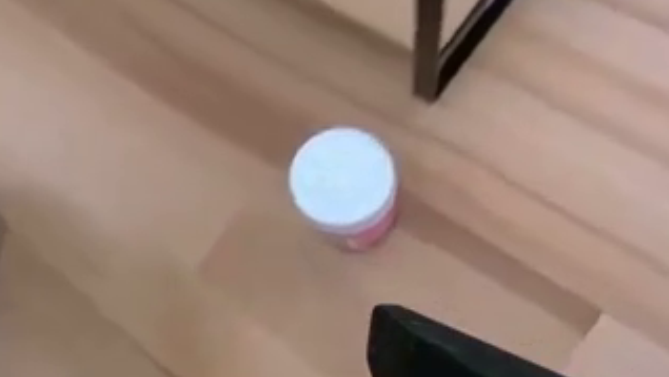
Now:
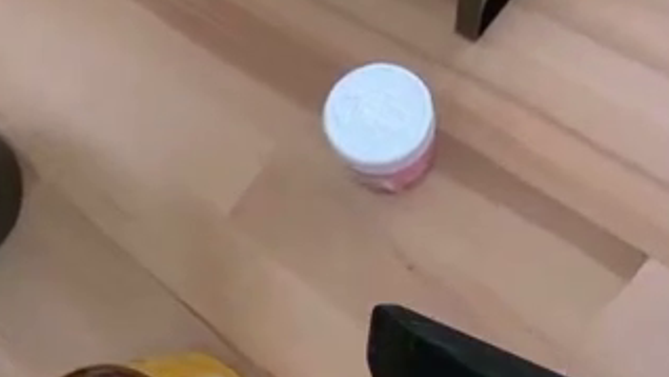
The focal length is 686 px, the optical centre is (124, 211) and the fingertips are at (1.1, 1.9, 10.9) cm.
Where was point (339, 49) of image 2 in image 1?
[303, 110]
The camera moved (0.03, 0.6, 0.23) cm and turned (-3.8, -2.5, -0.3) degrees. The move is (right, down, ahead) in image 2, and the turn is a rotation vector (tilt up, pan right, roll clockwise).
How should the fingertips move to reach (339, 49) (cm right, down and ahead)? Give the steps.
In image 1: (303, 110)
Lens distortion: small, but there's too little parallax to triangulate reliably
Estimated depth ≈ 33.6 cm
Right of the camera = (x - centre x) * depth / focal length = (339 - 124) * 33.6 / 686 = 10.5 cm
Down from the camera = (y - centre y) * depth / focal length = (49 - 211) * 33.6 / 686 = -7.9 cm
From the fingertips = (right, down, depth) - fingertips = (10.5, -7.9, 33.6) - (1.1, 1.9, 10.9) = (9.4, -9.8, 22.7) cm
Is that point where the fingertips would close? no
